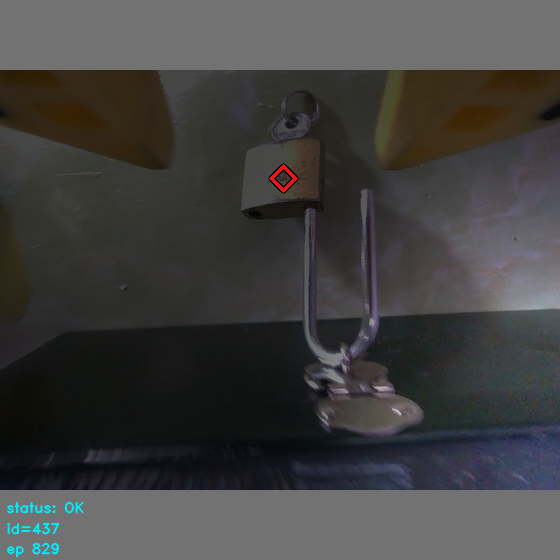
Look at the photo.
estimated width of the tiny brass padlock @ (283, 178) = 3 cm.
